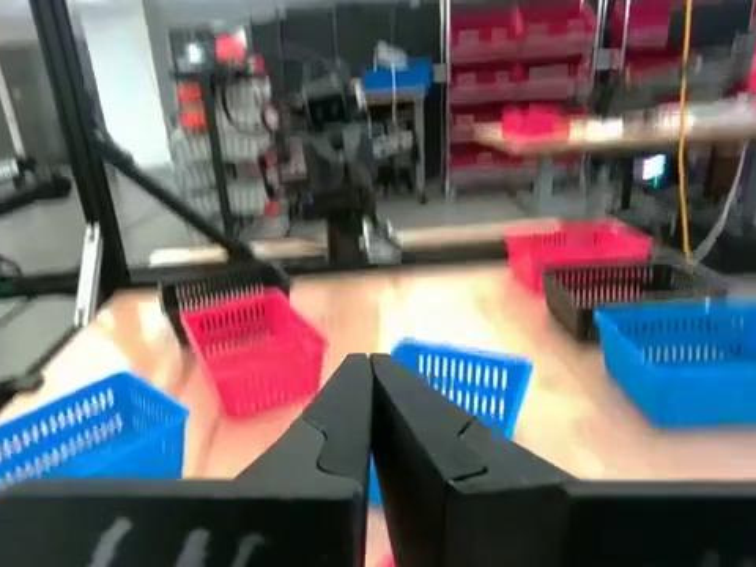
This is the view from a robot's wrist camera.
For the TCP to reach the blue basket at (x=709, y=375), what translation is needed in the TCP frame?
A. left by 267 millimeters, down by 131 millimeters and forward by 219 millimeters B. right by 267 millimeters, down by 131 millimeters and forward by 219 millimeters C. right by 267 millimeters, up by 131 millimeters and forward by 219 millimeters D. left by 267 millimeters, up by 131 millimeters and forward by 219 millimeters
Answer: B
